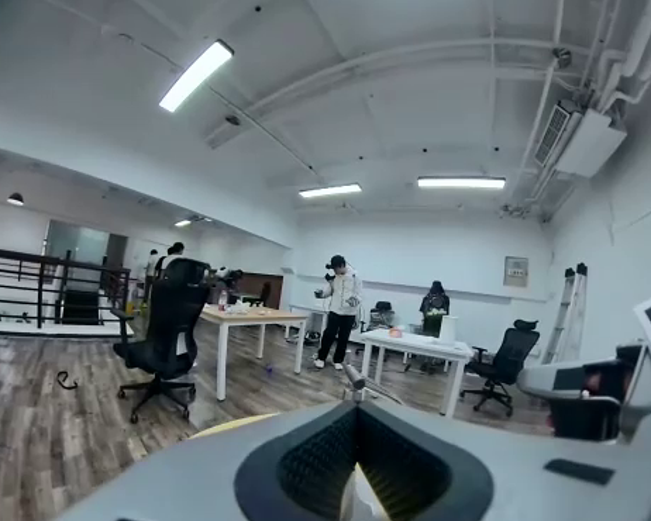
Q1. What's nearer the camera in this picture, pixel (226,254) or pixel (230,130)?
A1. pixel (230,130)

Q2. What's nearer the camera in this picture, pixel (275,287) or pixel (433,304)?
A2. pixel (433,304)

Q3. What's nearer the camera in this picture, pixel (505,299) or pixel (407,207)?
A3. pixel (505,299)

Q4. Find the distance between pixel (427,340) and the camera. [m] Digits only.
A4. 1.61

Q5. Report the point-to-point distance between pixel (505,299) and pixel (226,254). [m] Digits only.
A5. 7.62

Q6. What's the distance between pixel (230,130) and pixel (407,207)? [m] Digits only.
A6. 3.65

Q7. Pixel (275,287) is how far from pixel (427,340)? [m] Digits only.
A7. 4.57

